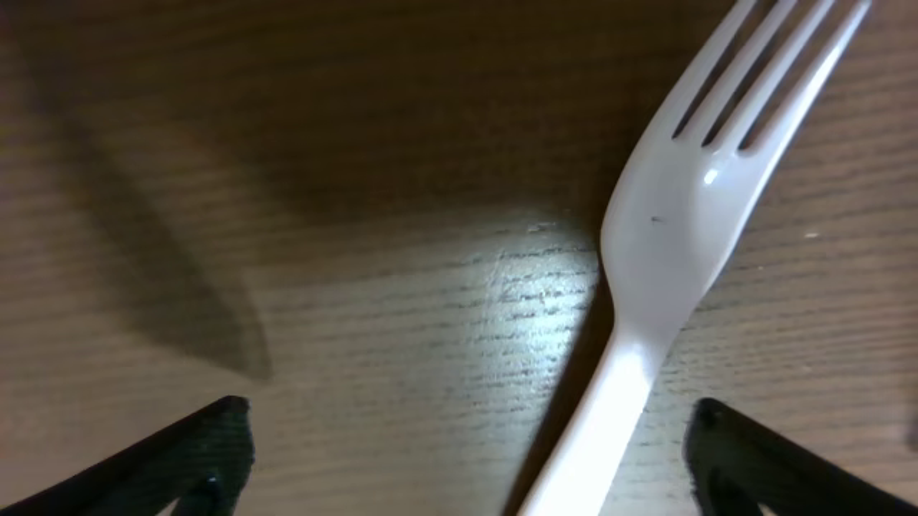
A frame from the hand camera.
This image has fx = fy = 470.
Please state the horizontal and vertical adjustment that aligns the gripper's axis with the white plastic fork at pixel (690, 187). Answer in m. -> Shift 0.042 m to the right and 0.047 m up.
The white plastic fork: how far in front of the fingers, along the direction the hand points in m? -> 0.010 m.
